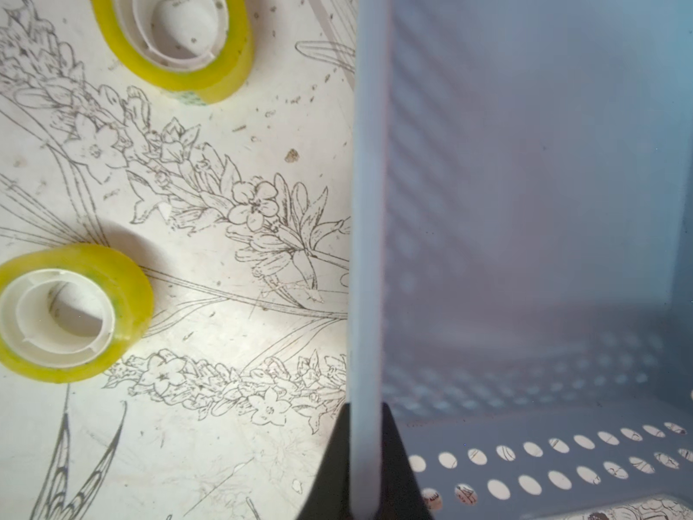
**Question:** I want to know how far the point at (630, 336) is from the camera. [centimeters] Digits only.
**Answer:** 17.0

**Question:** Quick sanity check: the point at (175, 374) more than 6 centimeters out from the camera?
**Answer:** yes

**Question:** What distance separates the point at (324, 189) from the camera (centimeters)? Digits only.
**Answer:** 13.9

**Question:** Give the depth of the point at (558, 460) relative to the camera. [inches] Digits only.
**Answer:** 5.1

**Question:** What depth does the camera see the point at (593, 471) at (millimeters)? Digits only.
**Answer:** 125

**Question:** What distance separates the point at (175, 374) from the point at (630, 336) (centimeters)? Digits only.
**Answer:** 25.7

